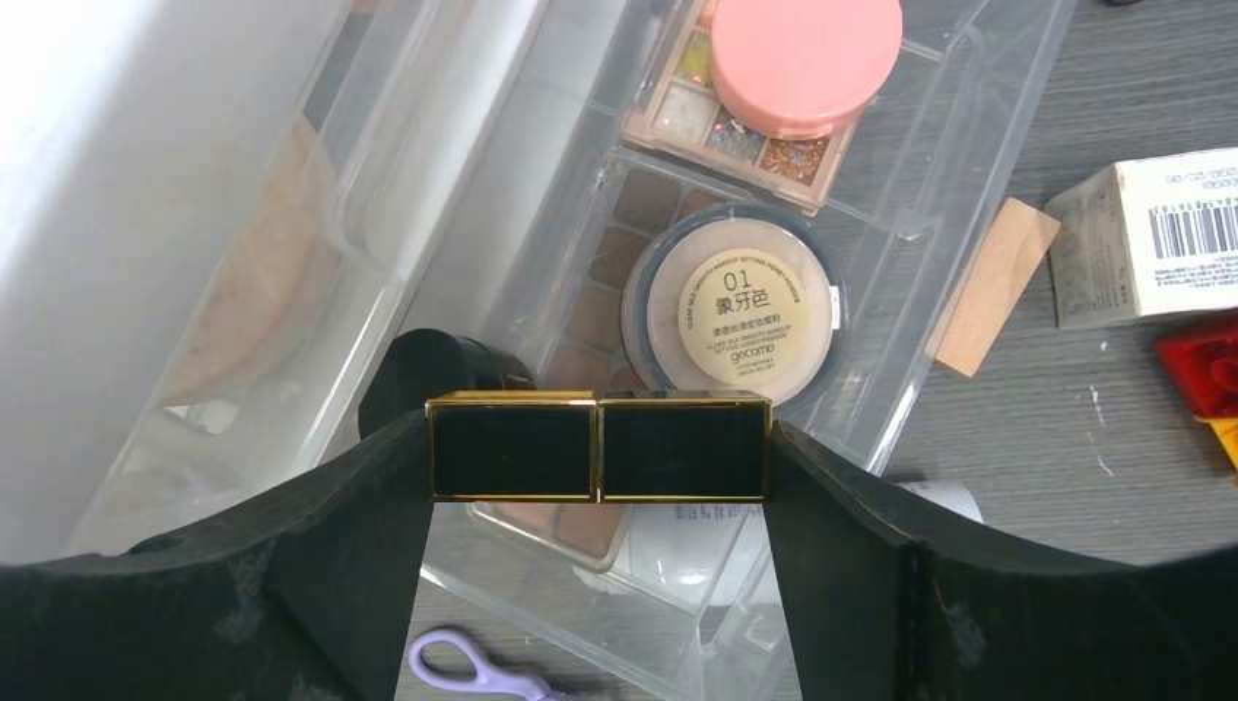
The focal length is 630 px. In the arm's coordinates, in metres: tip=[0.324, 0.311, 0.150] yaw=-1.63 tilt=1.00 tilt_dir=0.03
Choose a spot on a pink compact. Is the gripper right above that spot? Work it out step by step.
Pink compact: pixel (806, 51)
Where the gripper would land: (598, 434)
Error right in the image: about 0.057 m
Error up in the image: about 0.110 m
Image right, in the arm's axes = (cos(yaw), sin(yaw)) = (cos(-1.63), sin(-1.63)) = (-0.059, -0.998)
Image up, in the arm's axes = (-sin(yaw), cos(yaw)) = (0.998, -0.059)
Move = error right * image right + error up * image up = 0.057 * (-0.059, -0.998) + 0.110 * (0.998, -0.059) = (0.106, -0.063) m
Goal = tip + move = (0.324, 0.311) + (0.106, -0.063) = (0.430, 0.248) m
Distance to move = sqrt(0.106^2 + (-0.063)^2) = 0.123 m
Lined up (within 0.02 m)? 0.123 >= 0.02, so no
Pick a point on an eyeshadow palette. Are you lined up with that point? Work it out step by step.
Eyeshadow palette: pixel (676, 123)
Where the gripper would land: (598, 434)
Error right in the image: about 0.018 m
Error up in the image: about 0.101 m
Image right, in the arm's axes = (cos(yaw), sin(yaw)) = (cos(-1.63), sin(-1.63)) = (-0.059, -0.998)
Image up, in the arm's axes = (-sin(yaw), cos(yaw)) = (0.998, -0.059)
Move = error right * image right + error up * image up = 0.018 * (-0.059, -0.998) + 0.101 * (0.998, -0.059) = (0.100, -0.024) m
Goal = tip + move = (0.324, 0.311) + (0.100, -0.024) = (0.424, 0.287) m
Distance to move = sqrt(0.100^2 + (-0.024)^2) = 0.103 m
Lined up (within 0.02 m)? 0.103 >= 0.02, so no
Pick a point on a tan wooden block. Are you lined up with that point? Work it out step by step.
Tan wooden block: pixel (1021, 234)
Where the gripper would land: (598, 434)
Error right in the image: about 0.158 m
Error up in the image: about 0.080 m
Image right, in the arm's axes = (cos(yaw), sin(yaw)) = (cos(-1.63), sin(-1.63)) = (-0.059, -0.998)
Image up, in the arm's axes = (-sin(yaw), cos(yaw)) = (0.998, -0.059)
Move = error right * image right + error up * image up = 0.158 * (-0.059, -0.998) + 0.080 * (0.998, -0.059) = (0.071, -0.162) m
Goal = tip + move = (0.324, 0.311) + (0.071, -0.162) = (0.395, 0.149) m
Distance to move = sqrt(0.071^2 + (-0.162)^2) = 0.177 m
Lined up (within 0.02 m)? 0.177 >= 0.02, so no
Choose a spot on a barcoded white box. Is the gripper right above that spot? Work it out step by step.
Barcoded white box: pixel (1145, 247)
Where the gripper would land: (598, 434)
Error right in the image: about 0.182 m
Error up in the image: about 0.064 m
Image right, in the arm's axes = (cos(yaw), sin(yaw)) = (cos(-1.63), sin(-1.63)) = (-0.059, -0.998)
Image up, in the arm's axes = (-sin(yaw), cos(yaw)) = (0.998, -0.059)
Move = error right * image right + error up * image up = 0.182 * (-0.059, -0.998) + 0.064 * (0.998, -0.059) = (0.053, -0.185) m
Goal = tip + move = (0.324, 0.311) + (0.053, -0.185) = (0.377, 0.126) m
Distance to move = sqrt(0.053^2 + (-0.185)^2) = 0.192 m
Lined up (within 0.02 m)? 0.192 >= 0.02, so no
